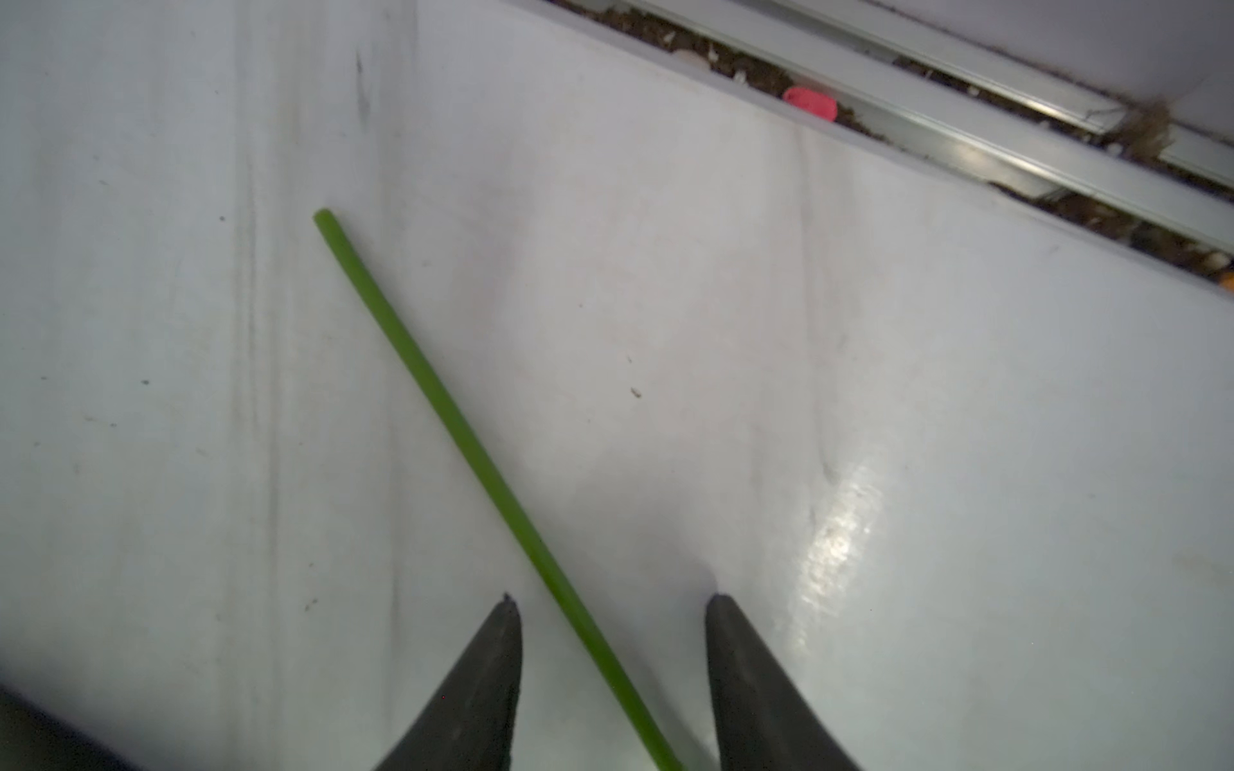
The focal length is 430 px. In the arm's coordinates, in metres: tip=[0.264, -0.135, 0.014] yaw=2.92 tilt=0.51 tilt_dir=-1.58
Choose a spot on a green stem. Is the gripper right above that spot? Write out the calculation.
Green stem: at (409, 351)
Where the gripper would land: (614, 611)
Offset right in the picture ~ -0.050 m
Offset up in the picture ~ 0.056 m
Picture right, in the arm's axes = (cos(yaw), sin(yaw)) = (cos(2.92), sin(2.92)) = (-0.976, 0.220)
Picture up, in the arm's axes = (-sin(yaw), cos(yaw)) = (-0.220, -0.976)
Move = offset right * picture right + offset up * picture up = -0.050 * (-0.976, 0.220) + 0.056 * (-0.220, -0.976) = (0.036, -0.066) m
Target = tip + move = (0.264, -0.135) + (0.036, -0.066) = (0.300, -0.201) m
Distance to move = sqrt(0.036**2 + (-0.066)**2) = 0.075 m
Lined up (within 0.02 m)? 0.075 >= 0.02, so no
